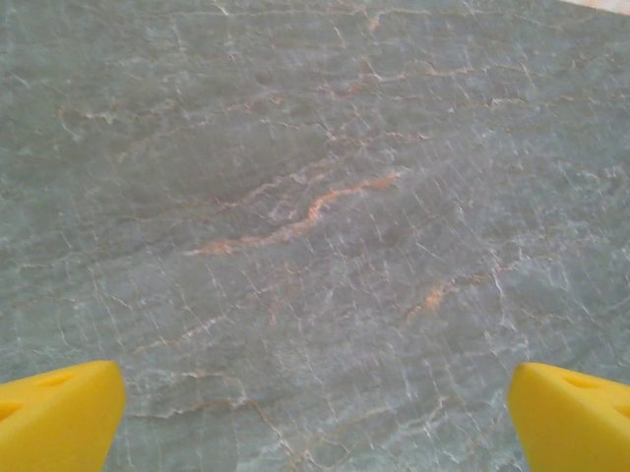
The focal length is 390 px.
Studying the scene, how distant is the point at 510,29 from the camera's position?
1.328 feet

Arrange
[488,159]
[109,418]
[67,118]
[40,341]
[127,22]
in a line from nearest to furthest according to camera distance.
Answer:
[109,418] < [40,341] < [67,118] < [127,22] < [488,159]

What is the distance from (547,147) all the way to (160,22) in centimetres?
36.4

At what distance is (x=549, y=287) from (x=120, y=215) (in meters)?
0.34

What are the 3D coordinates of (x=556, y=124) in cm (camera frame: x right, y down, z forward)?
(24.4, -11.2, 38.0)

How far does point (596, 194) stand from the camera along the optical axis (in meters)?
0.37

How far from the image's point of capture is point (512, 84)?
382 mm

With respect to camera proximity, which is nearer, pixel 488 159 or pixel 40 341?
pixel 40 341

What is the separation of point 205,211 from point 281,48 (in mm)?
161

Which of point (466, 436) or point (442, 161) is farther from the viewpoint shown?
point (442, 161)

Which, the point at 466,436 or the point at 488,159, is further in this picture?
the point at 488,159

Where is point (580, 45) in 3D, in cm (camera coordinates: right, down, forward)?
(29.8, -21.1, 42.3)

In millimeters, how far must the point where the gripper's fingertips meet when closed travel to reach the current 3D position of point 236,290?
178

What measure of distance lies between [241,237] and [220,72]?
139mm

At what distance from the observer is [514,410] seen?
0.09 m

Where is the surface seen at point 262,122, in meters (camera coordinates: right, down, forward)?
(-0.038, -0.090, 0.305)

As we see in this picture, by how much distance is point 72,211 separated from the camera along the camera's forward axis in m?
0.25

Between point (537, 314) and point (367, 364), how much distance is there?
15.4 centimetres

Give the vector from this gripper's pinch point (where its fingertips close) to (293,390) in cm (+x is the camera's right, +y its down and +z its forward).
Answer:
(-1.2, 6.7, 16.0)

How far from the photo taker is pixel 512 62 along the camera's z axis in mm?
391

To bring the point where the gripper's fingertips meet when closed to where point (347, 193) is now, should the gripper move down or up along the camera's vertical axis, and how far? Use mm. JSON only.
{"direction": "up", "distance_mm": 69}

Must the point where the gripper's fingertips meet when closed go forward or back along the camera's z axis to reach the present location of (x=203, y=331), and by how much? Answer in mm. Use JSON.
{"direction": "forward", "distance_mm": 158}

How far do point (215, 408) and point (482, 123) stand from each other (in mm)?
328

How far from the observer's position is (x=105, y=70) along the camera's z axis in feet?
0.94

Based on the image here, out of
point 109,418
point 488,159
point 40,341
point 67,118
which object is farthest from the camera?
point 488,159

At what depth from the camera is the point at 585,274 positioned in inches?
13.23

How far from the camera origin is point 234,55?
316mm
